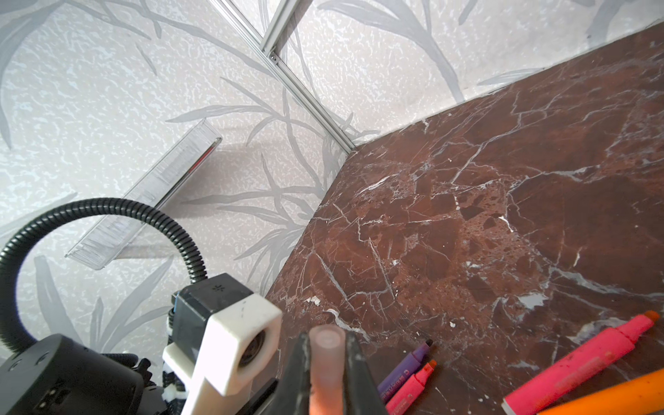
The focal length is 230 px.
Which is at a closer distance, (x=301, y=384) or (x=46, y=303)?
(x=301, y=384)

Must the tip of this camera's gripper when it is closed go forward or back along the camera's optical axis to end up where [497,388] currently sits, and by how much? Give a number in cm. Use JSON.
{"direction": "forward", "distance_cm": 11.2}

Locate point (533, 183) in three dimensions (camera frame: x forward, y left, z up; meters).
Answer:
(0.287, -0.259, 0.030)

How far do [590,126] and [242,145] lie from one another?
0.691 meters

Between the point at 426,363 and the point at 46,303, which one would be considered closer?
the point at 426,363

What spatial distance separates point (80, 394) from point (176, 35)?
74.4 cm

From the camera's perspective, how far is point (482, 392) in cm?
21.2

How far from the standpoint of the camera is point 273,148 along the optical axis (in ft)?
2.396

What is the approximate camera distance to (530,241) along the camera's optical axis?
0.831 ft

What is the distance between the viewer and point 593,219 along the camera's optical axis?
8.89 inches

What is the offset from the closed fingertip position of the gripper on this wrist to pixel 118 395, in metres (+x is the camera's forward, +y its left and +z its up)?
(0.048, 0.124, -0.056)

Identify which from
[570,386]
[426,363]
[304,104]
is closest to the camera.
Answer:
[570,386]

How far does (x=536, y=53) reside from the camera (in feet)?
1.318

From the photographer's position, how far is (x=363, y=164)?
67.4cm

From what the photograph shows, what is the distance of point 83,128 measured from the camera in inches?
20.09

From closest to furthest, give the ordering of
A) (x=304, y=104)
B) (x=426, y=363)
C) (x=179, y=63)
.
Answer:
(x=426, y=363), (x=179, y=63), (x=304, y=104)

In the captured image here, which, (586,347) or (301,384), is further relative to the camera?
(586,347)

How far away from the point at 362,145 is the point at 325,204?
0.736 feet

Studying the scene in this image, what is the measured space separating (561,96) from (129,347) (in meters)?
0.934

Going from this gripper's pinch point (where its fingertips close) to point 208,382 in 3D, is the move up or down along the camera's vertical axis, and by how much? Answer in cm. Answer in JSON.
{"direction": "down", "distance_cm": 2.4}

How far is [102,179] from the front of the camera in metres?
0.526

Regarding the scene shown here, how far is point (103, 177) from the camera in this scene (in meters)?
0.526

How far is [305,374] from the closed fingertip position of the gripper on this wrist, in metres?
0.027

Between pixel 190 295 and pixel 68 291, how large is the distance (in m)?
0.623

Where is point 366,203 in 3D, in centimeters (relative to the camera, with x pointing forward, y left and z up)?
(54.3, -9.9, 1.3)

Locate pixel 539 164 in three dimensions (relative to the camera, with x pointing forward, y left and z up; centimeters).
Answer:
(29.5, -27.4, 5.3)
